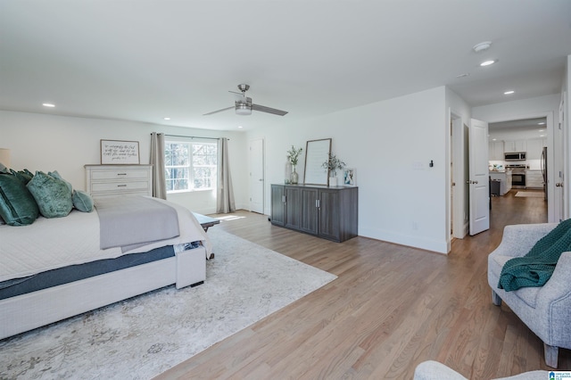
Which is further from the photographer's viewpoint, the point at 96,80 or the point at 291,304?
the point at 96,80

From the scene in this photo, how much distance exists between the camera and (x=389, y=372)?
1.52m

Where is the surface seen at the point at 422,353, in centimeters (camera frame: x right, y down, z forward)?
(91, 109, 166)

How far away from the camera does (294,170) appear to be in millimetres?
5574

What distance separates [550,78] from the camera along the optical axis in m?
3.18

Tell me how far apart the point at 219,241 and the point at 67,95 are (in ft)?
10.1

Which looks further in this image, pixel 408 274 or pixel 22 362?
pixel 408 274

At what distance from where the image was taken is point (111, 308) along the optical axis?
2238mm

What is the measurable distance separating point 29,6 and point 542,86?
563 cm

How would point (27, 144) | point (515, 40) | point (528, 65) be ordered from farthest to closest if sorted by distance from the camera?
point (27, 144)
point (528, 65)
point (515, 40)

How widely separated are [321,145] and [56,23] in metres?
4.11

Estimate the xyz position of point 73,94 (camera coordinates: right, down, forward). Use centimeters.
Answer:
(-299, -135, 353)

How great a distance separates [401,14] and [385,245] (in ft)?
10.4

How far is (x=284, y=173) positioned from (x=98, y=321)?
4592 millimetres

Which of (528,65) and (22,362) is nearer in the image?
(22,362)

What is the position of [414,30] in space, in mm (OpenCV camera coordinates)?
(1047, -1293, 2031)

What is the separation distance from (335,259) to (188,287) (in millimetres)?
1878

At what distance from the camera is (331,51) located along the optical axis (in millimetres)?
2375

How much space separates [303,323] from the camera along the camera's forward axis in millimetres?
2016

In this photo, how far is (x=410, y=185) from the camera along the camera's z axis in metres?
3.88

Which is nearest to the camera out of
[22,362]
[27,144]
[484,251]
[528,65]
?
[22,362]

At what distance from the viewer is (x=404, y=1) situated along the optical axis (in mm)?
1684

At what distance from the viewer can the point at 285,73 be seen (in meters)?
2.90
